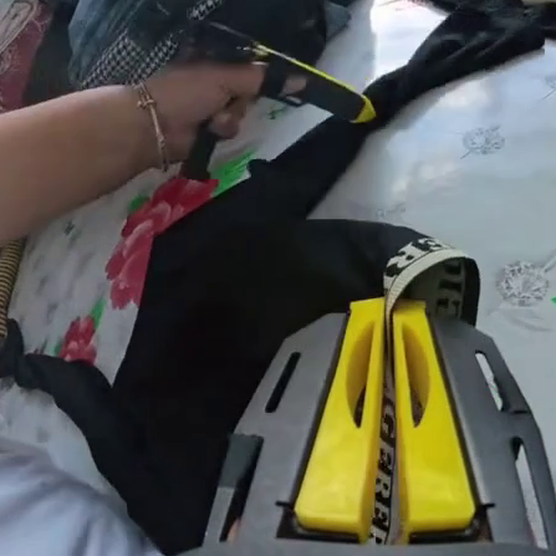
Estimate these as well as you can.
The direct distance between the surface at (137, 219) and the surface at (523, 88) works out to 54.6 cm.
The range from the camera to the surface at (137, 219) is 53.9 cm.
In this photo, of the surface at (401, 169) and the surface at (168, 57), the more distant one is the surface at (168, 57).
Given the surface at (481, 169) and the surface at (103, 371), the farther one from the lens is the surface at (103, 371).
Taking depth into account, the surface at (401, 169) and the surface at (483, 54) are 19.4 cm apart.
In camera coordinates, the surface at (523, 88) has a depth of 27.5 cm.
